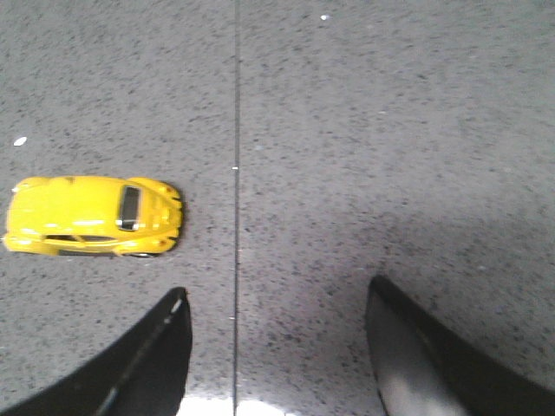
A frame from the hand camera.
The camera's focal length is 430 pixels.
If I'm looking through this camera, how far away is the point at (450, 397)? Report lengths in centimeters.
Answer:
6.5
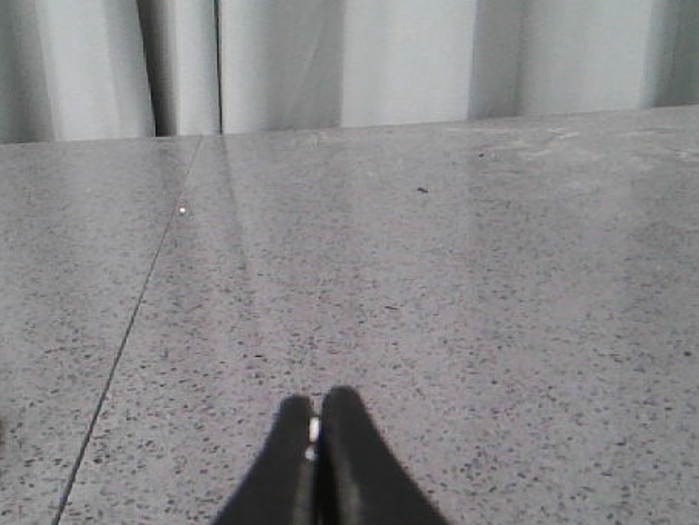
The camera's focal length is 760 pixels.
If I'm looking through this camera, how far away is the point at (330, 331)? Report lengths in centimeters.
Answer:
34.0
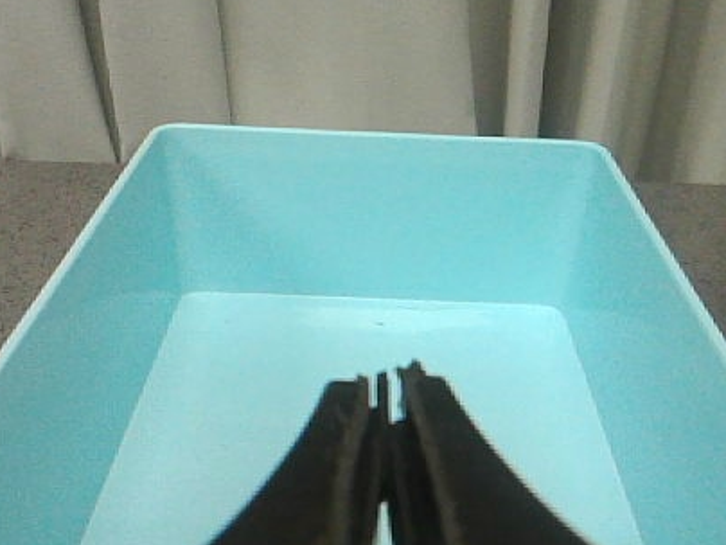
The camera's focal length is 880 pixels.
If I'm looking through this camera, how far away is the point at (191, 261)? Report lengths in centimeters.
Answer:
49.9
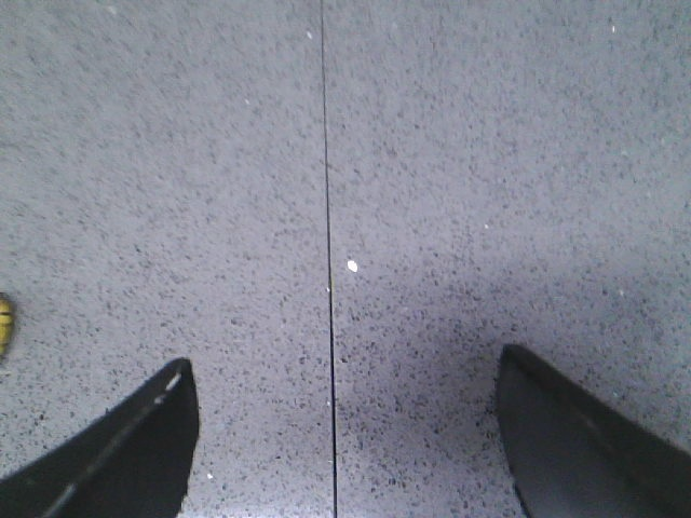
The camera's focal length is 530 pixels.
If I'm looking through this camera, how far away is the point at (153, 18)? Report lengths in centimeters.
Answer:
39.0
